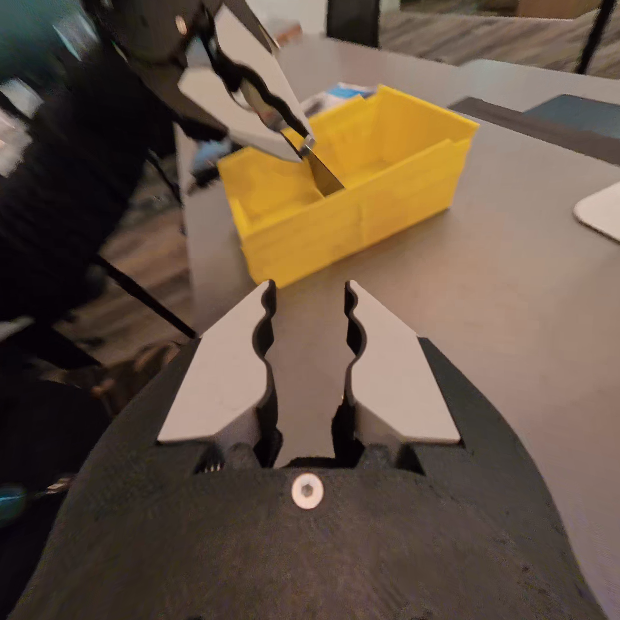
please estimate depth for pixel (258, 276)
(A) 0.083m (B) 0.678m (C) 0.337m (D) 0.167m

(C)

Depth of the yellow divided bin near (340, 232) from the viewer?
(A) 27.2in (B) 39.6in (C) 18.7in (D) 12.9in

(D)

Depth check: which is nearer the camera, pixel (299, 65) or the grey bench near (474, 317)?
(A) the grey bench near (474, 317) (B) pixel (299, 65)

(A)

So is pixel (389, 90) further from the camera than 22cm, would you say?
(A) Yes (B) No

(A)

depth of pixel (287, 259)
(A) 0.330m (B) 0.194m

(A)

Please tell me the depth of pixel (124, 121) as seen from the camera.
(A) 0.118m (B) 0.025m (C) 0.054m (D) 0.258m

(D)

